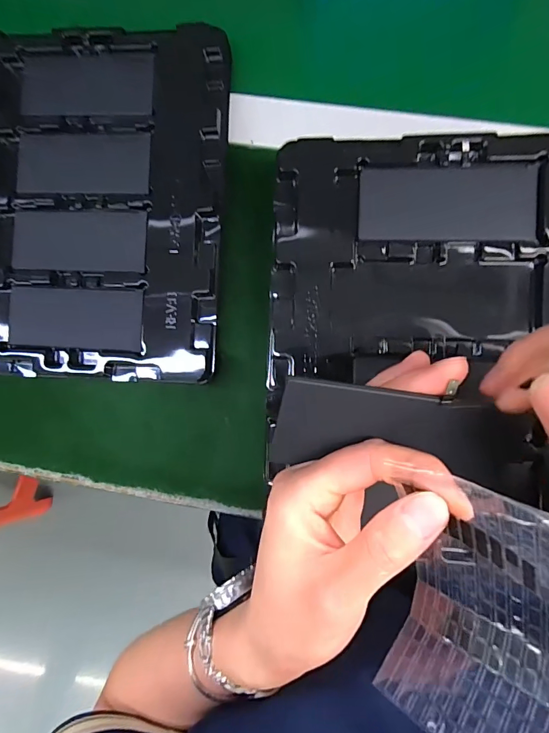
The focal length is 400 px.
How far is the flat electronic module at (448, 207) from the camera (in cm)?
25.9
